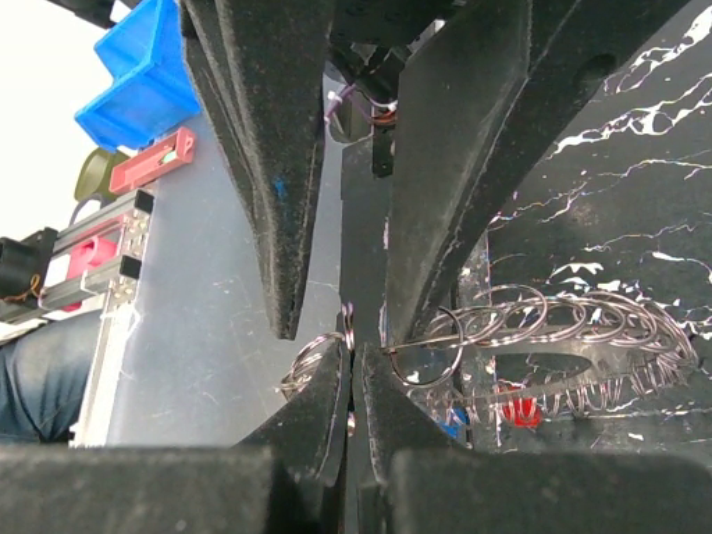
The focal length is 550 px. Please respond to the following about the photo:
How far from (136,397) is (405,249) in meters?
0.643

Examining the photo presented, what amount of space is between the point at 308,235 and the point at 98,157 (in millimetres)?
2565

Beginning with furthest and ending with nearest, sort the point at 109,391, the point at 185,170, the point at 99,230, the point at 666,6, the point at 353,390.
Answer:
the point at 99,230
the point at 185,170
the point at 109,391
the point at 353,390
the point at 666,6

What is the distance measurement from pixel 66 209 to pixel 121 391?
2038 mm

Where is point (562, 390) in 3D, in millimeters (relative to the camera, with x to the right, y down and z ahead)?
(136, 81, 354)

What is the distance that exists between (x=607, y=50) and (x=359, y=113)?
523 millimetres

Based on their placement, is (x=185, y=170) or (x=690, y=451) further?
(x=185, y=170)

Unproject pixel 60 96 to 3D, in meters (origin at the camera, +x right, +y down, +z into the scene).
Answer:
(-1.320, -0.759, 2.446)

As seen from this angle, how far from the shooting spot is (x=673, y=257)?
0.349 meters

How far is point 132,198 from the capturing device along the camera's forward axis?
0.835 meters

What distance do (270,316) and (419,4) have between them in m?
0.079

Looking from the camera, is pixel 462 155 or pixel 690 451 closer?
pixel 462 155

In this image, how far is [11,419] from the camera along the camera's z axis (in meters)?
0.920

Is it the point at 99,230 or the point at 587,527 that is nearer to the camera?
the point at 587,527

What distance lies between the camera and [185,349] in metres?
0.654

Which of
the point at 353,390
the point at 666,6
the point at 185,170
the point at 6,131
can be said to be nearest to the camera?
the point at 666,6

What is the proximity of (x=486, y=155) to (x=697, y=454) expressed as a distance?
0.292 m

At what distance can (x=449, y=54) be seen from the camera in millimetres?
116

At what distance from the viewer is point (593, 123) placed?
0.418 metres

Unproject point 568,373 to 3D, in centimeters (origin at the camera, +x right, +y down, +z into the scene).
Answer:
(14.3, 7.2, 36.4)

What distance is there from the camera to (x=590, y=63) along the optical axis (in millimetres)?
93

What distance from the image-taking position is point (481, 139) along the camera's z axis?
104mm

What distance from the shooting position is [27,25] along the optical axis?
2.369m
